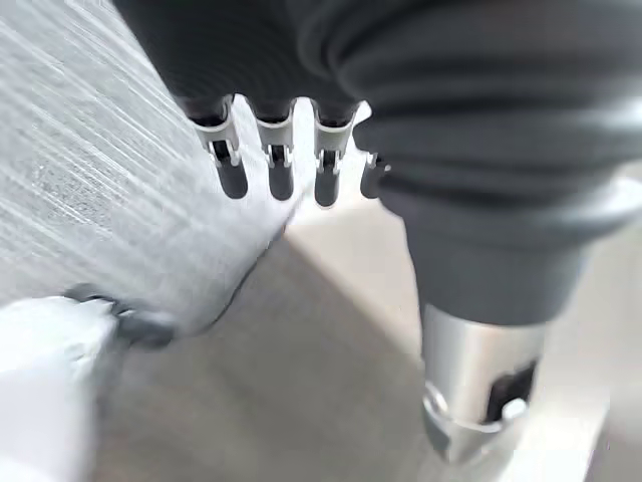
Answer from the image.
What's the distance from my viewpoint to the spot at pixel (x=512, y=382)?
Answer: Approximately 0.089 metres.
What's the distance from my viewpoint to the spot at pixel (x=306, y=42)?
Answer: Approximately 0.061 metres.
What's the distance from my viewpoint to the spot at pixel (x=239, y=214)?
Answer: Approximately 0.642 metres.
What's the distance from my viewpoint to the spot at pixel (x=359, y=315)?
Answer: Approximately 0.781 metres.
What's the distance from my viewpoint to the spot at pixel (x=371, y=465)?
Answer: Approximately 0.803 metres.
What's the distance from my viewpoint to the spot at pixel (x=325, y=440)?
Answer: Approximately 0.744 metres.
